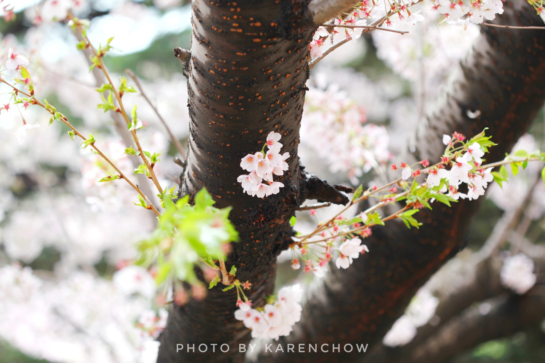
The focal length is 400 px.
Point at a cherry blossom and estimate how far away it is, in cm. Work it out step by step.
Location: (274, 314)
Edge pixels: (249, 328), (302, 297)
Size in pixels = √((302 - 249)² + (328 - 297)²) = 61 px
Real size ≈ 9.3 cm
Distance from the camera = focal length · real size / size in pixels = 400 · 9.3 / 61 = 61.0 cm
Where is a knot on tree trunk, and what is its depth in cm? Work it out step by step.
Location: (322, 190)
Edge pixels: (301, 182), (349, 199)
Size in pixels = √((349 - 301)² + (199 - 182)²) = 51 px
Real size ≈ 7.7 cm
Distance from the camera = focal length · real size / size in pixels = 400 · 7.7 / 51 = 60.4 cm
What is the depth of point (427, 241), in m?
0.814
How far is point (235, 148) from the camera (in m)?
0.485
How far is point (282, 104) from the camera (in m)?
0.477
